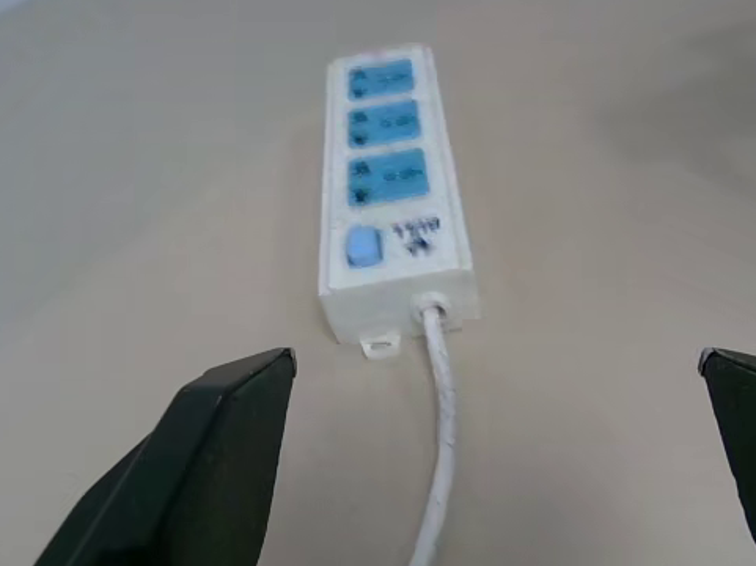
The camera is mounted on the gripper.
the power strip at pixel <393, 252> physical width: 5.3 centimetres
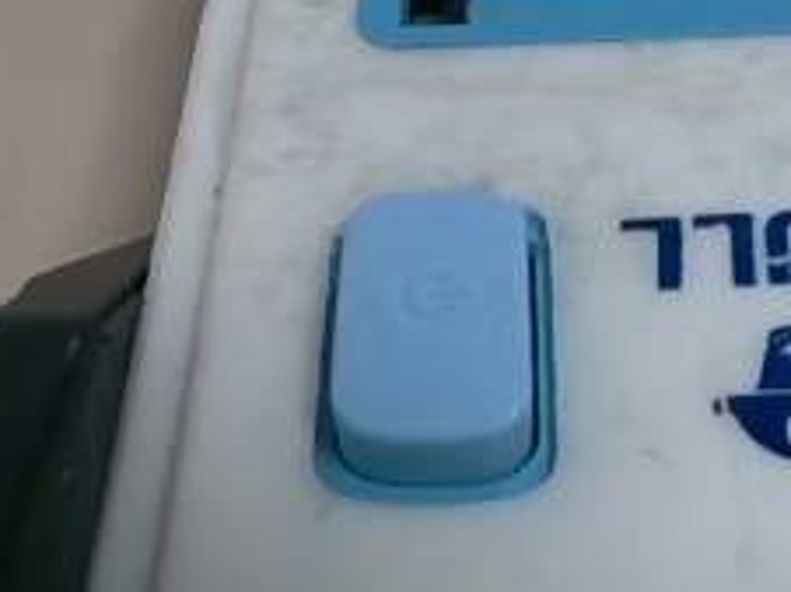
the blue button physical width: 1.0 centimetres
